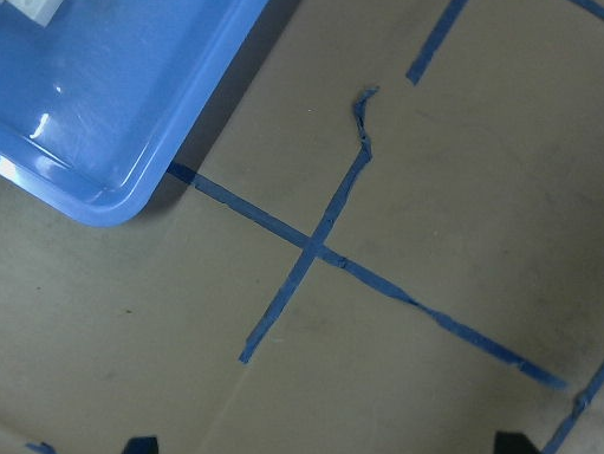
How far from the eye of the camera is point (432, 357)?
16.18 inches

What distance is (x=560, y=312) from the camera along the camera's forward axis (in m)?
0.410

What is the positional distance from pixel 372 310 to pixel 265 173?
128 mm

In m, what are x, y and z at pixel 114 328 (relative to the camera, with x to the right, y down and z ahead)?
(-0.140, 0.075, 0.400)

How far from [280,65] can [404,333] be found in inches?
8.44

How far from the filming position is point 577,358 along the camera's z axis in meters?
0.415

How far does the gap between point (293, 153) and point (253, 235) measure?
0.217 ft

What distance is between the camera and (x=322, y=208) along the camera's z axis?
1.299 ft

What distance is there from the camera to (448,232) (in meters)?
0.401

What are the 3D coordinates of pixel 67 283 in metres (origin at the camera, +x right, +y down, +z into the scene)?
(-0.172, 0.041, 0.396)

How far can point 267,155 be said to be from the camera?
0.391m

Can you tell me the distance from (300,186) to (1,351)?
0.255 metres

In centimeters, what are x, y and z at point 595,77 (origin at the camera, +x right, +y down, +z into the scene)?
(20.6, -10.5, 39.2)

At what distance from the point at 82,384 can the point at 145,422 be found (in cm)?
5.6

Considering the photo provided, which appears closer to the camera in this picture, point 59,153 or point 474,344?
point 59,153

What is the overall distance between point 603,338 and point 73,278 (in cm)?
39.7

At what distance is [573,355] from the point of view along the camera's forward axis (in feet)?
1.360

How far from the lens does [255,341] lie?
1.329 feet

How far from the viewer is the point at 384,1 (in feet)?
1.253
